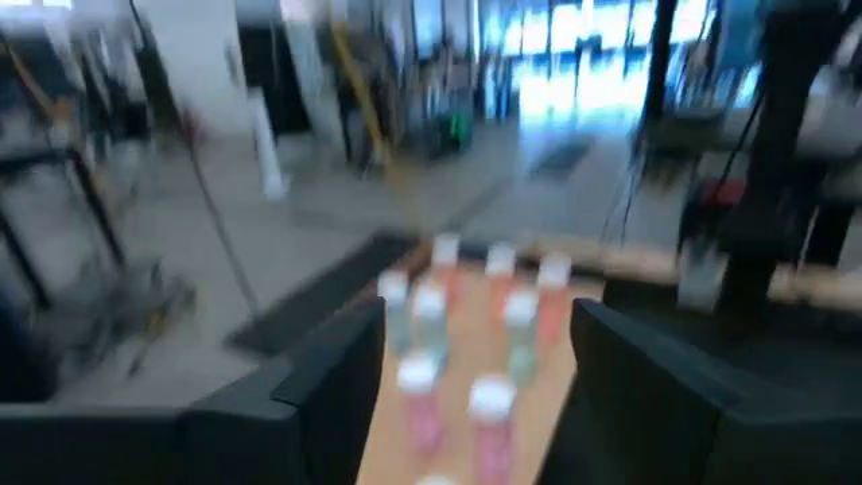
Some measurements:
Pulled directly away from the camera, would the pink bottle at column 555, row 270 lead the way ahead of the white cap at column 492, row 391?
a: yes b: no
a
Would nudging the pink bottle at column 555, row 270 a little to the right in the camera's view make the gap between the pink bottle at column 555, row 270 and the gripper smaller or larger?
a: larger b: smaller
a
If this were one lens of a stereo pair, which would show the smaller disparity between left and right images: the white cap at column 492, row 391 or the pink bottle at column 555, row 270?
a: the white cap b: the pink bottle
b
